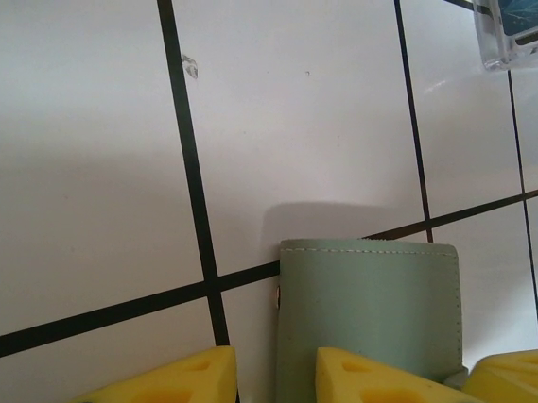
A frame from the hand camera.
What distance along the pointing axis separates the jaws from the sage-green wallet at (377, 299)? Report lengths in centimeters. around 1.9 centimeters
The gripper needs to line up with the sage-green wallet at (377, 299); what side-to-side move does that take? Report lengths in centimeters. right 2.9 centimeters
